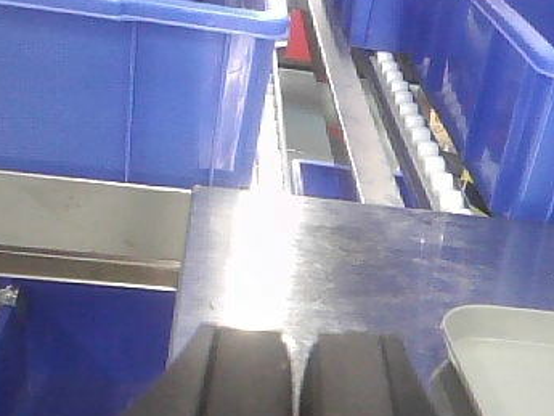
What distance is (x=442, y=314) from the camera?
48.2cm

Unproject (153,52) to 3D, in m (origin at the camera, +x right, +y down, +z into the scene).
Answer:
(-0.089, -0.113, 0.577)

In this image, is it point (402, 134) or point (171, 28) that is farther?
point (402, 134)

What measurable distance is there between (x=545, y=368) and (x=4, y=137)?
0.42 metres

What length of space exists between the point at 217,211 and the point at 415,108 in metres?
0.40

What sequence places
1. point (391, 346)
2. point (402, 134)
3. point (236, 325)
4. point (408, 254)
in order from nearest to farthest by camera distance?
1. point (391, 346)
2. point (236, 325)
3. point (408, 254)
4. point (402, 134)

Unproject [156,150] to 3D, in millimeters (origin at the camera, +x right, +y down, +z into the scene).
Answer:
(-93, -45, 619)

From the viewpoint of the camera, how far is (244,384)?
108mm

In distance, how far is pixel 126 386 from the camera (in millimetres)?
1179

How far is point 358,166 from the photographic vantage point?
0.71 metres

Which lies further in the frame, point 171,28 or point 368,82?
point 368,82

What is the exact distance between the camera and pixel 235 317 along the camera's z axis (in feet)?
1.46

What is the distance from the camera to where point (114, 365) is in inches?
46.52

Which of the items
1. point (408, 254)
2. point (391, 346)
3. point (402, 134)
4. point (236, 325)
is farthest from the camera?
point (402, 134)

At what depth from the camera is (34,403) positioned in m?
1.12

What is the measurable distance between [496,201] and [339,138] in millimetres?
182

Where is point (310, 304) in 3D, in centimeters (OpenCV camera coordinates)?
(2.0, 5.7, 47.2)

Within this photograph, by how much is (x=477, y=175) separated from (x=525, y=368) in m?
0.33

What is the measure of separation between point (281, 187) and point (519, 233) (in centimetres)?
21.0

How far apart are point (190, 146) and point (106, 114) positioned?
0.07m

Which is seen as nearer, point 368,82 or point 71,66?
point 71,66

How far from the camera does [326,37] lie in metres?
1.00

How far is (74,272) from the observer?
661 millimetres
